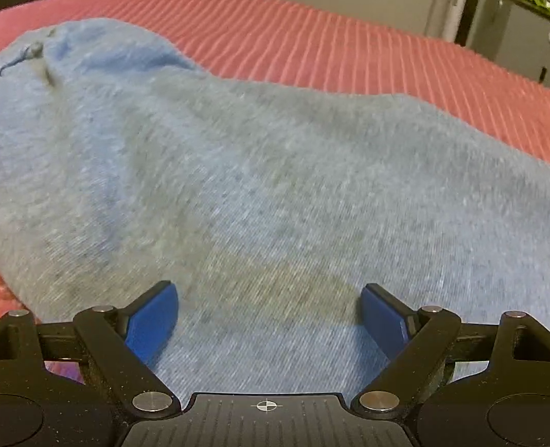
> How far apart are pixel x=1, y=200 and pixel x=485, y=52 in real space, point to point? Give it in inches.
58.9 in.
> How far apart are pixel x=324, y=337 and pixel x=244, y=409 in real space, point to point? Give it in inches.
3.1 in.
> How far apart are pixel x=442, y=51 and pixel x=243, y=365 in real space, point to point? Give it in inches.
17.5 in.
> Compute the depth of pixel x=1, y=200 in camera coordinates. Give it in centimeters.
15.5 cm.
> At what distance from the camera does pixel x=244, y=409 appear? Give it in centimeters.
6.3 cm.
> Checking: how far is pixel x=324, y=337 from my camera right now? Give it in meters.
0.137 m.
